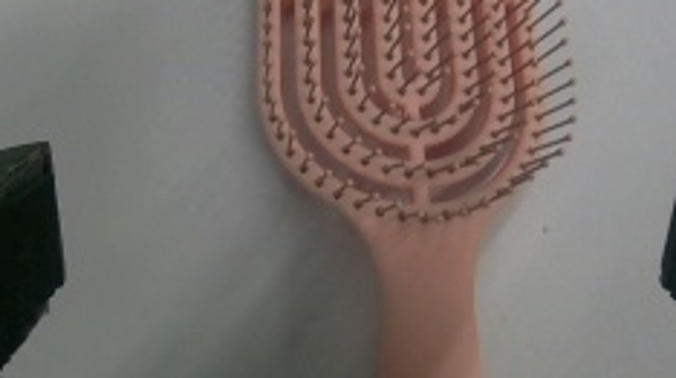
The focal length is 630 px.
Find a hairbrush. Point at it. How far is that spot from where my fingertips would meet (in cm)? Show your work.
Where the fingertips would meet: pixel (360, 166), depth: about 11.4 cm
Hairbrush: pixel (411, 67), depth: about 15.4 cm
Forward = object depth - fingertip depth = 15.4 - 11.4 = 4.0 cm
Right of the fingertips: about 1.6 cm
Down from the fingertips: about -2.1 cm
Total distance = sqrt(forward^2 + right^2 + down^2) = sqrt(4.0^2 + 1.6^2 + (-2.1)^2) = 4.8 cm
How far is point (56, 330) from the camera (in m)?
0.152
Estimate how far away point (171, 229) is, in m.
0.158
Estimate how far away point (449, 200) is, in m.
0.146
